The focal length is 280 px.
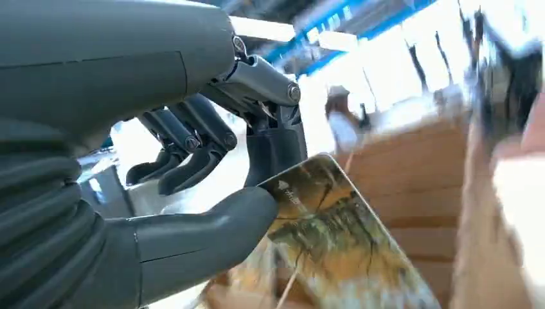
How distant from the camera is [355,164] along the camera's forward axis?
0.266 m

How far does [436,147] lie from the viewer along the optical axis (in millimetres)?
207

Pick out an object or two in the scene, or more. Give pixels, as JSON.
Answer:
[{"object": "card", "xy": [328, 238]}]

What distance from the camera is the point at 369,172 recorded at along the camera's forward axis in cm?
24.1
